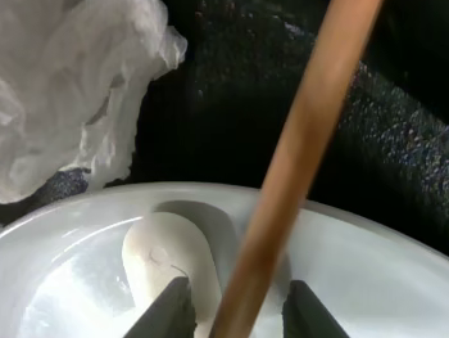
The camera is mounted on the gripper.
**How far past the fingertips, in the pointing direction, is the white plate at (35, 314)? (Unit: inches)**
0.7 inches more.

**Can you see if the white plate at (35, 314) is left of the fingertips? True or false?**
True

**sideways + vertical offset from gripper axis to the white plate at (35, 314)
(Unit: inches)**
Move 2.3 inches to the left and 1.0 inches down.

